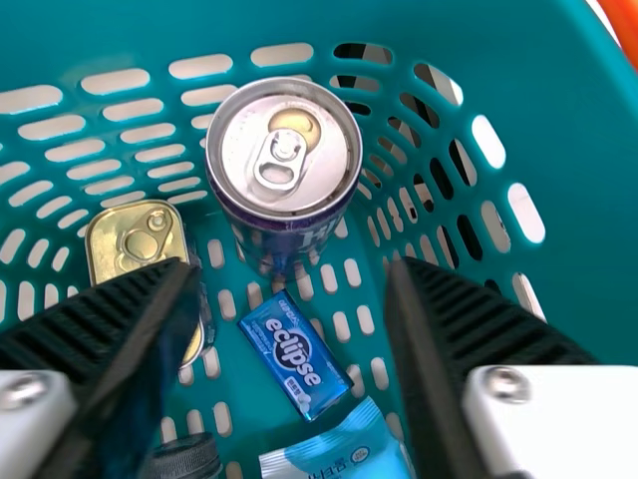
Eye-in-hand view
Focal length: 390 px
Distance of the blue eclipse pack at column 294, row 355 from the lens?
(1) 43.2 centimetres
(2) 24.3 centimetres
2
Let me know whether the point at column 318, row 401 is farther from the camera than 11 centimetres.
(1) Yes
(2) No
1
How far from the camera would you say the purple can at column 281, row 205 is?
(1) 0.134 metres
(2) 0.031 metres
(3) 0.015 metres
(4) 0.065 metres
1
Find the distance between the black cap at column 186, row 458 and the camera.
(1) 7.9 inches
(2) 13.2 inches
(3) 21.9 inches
1
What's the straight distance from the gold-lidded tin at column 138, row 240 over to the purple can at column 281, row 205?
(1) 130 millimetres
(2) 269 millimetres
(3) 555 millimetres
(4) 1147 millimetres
1
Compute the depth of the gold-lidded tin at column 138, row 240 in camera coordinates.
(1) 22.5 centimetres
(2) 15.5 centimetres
1
